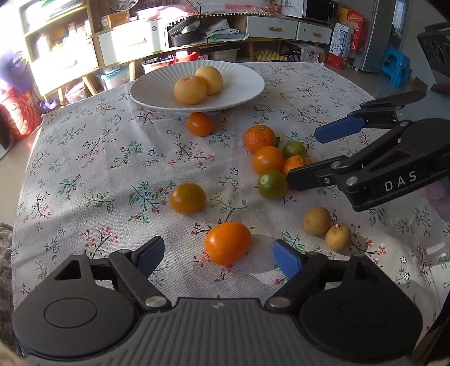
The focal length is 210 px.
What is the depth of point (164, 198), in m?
0.205
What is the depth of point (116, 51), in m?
0.842
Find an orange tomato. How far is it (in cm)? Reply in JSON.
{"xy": [227, 242], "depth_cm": 15.2}
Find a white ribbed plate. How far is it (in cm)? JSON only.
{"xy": [157, 93], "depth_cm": 30.6}
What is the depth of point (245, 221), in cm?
18.9
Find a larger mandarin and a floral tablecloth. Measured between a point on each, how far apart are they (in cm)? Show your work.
Larger mandarin: at (259, 138), depth ≈ 22.9 cm
Floral tablecloth: at (98, 157), depth ≈ 23.7 cm
Gap across the image ≈ 20.1 cm
Depth gap = 23.7 - 22.9 = 0.8 cm
Straight-line distance = sqrt(gap across the image^2 + depth gap^2) = sqrt(20.1^2 + 0.8^2) = 20.1 cm
